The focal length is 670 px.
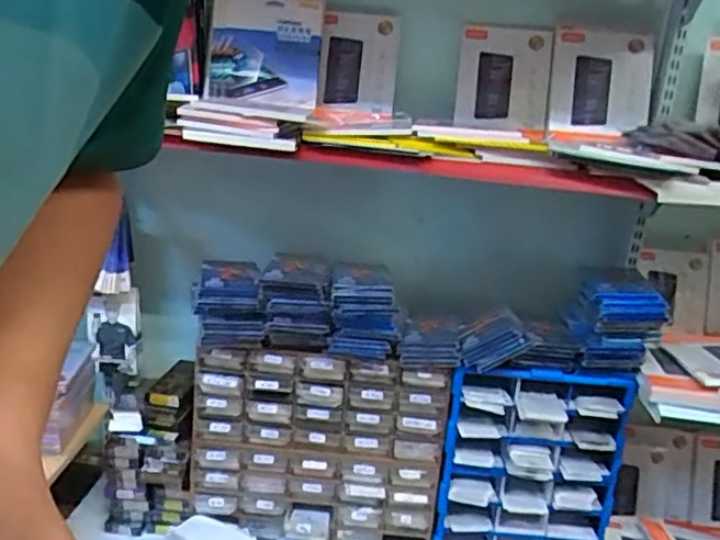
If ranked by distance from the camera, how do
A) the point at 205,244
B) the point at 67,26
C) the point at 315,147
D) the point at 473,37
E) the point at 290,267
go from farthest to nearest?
the point at 205,244 → the point at 473,37 → the point at 290,267 → the point at 315,147 → the point at 67,26

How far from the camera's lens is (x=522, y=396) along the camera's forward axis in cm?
137.2

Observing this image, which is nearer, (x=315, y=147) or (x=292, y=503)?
(x=315, y=147)

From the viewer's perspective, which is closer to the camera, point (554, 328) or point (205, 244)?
point (554, 328)

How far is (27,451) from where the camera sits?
32.0cm

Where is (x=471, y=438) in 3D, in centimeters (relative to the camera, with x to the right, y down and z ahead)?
(23.3, 35.3, 140.1)

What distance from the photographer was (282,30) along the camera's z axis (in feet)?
4.544

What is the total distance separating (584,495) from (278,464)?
0.642 meters

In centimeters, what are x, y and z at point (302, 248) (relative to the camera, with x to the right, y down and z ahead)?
(-14.6, -5.4, 169.9)

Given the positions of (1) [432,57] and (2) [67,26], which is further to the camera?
(1) [432,57]

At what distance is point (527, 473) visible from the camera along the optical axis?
138.8cm

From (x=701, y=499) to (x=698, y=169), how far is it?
0.901 m

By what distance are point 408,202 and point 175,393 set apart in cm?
67.7

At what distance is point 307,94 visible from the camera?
1.407m

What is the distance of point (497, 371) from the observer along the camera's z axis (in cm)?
134.0

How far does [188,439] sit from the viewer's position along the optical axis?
1.415 meters

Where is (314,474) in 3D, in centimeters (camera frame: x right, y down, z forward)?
(-9.7, 43.7, 142.8)

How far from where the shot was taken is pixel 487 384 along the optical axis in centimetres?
136.1

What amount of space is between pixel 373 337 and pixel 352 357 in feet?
0.207

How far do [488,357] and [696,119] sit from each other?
720mm

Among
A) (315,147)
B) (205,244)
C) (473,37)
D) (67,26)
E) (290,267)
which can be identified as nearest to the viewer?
(67,26)

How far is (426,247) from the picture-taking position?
1.540 m

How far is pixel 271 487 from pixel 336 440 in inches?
7.31
